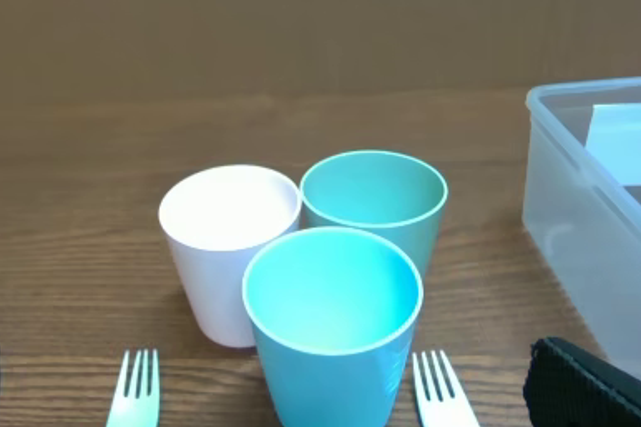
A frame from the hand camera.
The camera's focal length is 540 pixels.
in-plane offset from the tool axis to the teal fork at (135, 406) ... left 0.067 m / down 0.159 m
remaining end effector advance to the teal fork at (135, 406) ... 0.121 m
